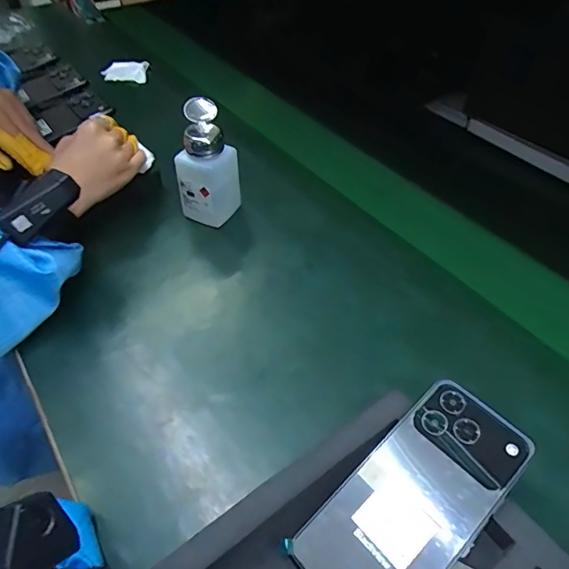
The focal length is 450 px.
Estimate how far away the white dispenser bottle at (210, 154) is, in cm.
49.3
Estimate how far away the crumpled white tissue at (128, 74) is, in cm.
76.4
